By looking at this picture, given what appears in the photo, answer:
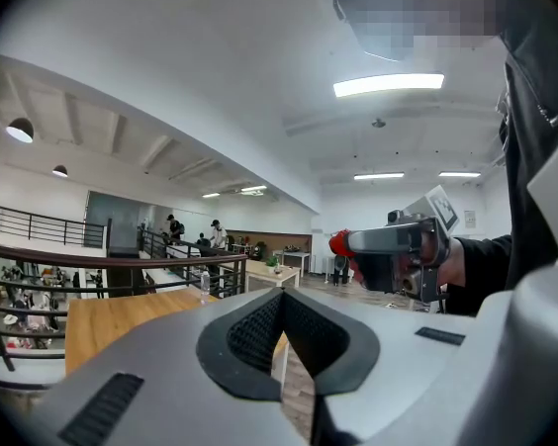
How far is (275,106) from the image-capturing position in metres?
1.965

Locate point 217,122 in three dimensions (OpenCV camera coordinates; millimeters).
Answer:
(-621, -996, 1263)

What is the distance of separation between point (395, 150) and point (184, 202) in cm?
690.2

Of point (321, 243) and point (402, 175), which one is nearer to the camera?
point (402, 175)

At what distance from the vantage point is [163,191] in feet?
15.525

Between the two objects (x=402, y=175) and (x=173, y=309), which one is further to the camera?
(x=402, y=175)

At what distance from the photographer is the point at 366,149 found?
2705 mm

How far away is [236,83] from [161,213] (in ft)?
17.497

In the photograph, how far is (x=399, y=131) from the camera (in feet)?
6.521

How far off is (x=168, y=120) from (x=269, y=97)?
158.4 centimetres

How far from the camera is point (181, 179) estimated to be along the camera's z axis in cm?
494.4

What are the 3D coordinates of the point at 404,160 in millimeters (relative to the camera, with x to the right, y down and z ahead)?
(2921, -1447, 2722)

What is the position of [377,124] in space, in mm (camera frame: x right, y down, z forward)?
(1170, -1180, 1388)

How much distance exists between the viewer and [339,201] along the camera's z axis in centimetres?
416.1

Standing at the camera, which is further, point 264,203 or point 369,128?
point 264,203

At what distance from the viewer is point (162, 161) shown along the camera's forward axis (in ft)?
12.397

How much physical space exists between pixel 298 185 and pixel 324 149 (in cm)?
102.8

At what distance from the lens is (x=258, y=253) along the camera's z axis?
515.8cm

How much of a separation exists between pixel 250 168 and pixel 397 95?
7.366 ft

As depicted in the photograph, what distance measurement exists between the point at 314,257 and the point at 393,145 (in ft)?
11.555

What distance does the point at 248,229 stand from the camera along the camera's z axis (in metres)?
5.614

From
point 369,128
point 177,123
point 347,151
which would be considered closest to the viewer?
point 177,123

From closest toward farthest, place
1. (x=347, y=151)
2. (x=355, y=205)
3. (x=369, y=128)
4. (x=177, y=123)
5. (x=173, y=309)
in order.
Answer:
(x=173, y=309), (x=177, y=123), (x=369, y=128), (x=347, y=151), (x=355, y=205)
